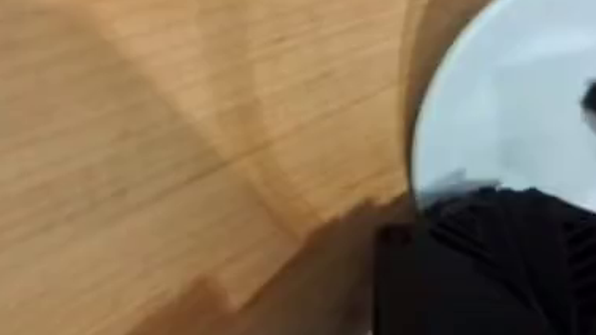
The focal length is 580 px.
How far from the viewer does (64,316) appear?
0.341 ft

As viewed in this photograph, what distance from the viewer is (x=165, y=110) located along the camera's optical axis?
11.4 centimetres

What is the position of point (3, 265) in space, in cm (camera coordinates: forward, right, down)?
(9.5, -4.5, 1.5)

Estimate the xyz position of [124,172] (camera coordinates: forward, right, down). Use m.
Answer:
(0.109, -0.031, 0.001)

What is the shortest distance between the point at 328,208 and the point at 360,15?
0.175ft

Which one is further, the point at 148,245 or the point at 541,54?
the point at 541,54

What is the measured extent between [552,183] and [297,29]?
11.9cm

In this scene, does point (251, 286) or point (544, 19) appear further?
point (544, 19)

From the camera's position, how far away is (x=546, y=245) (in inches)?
6.06

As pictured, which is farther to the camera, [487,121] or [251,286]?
[487,121]

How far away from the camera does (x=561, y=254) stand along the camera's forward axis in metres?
0.149

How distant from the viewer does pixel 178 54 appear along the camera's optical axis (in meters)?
0.115

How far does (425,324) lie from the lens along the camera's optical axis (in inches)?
4.98

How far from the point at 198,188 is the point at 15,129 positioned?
0.037m

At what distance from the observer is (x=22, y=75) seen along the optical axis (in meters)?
0.094

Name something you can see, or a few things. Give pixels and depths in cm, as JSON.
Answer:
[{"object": "plate", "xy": [523, 105], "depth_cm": 18.7}]

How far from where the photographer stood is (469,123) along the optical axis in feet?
0.594

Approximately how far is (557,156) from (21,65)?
0.564ft
